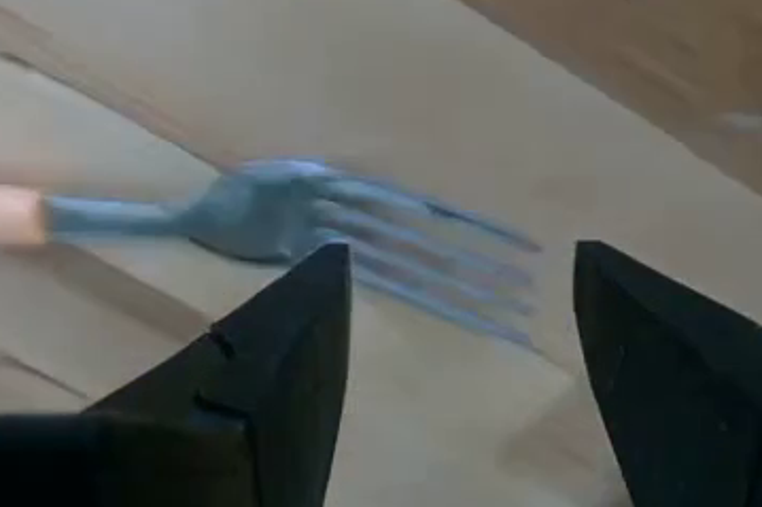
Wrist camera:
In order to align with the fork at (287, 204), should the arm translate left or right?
left
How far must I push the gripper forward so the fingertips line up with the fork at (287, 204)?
about 29mm
